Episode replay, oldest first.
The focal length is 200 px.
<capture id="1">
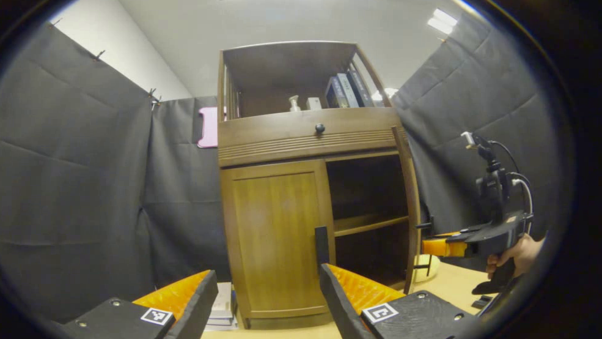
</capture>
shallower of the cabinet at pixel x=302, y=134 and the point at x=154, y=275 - the cabinet at pixel x=302, y=134
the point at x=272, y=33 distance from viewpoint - 164.3 cm
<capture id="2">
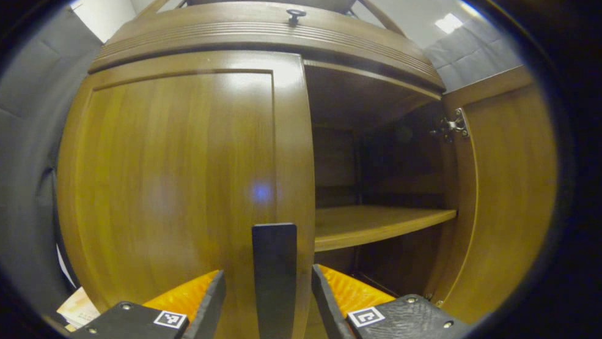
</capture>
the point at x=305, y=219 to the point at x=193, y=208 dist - 9.7 cm
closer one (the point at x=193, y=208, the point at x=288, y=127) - the point at x=193, y=208
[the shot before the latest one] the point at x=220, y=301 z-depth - 50.0 cm
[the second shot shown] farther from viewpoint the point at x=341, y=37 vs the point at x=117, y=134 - the point at x=341, y=37
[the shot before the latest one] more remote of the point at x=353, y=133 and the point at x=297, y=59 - the point at x=297, y=59
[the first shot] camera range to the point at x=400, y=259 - 63.8 cm
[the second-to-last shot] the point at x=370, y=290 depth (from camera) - 10.1 cm
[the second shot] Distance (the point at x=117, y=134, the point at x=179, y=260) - 15.2 cm
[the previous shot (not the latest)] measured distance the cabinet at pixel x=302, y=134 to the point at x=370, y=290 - 46.9 cm
